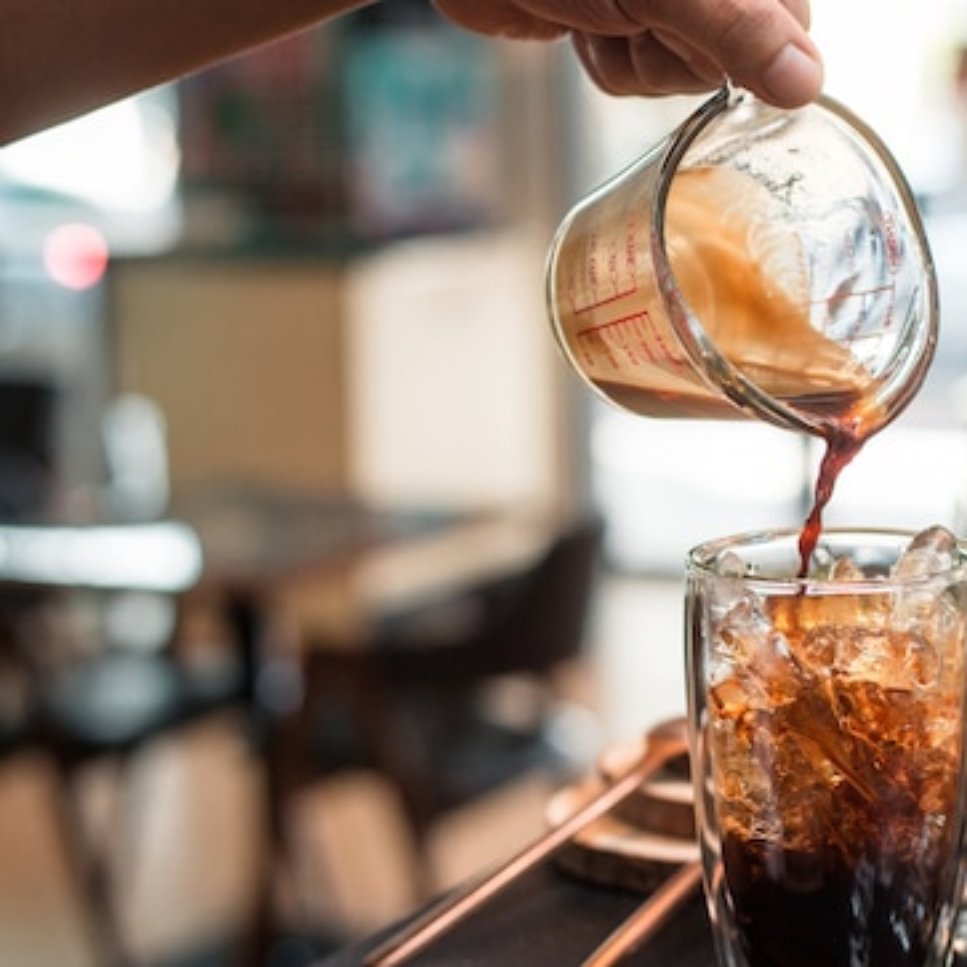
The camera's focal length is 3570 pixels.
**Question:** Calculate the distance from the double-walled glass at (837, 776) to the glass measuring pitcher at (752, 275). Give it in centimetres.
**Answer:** 15.2

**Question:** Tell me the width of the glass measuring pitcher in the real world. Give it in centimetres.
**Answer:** 8.4

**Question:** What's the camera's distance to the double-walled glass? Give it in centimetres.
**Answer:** 86.6

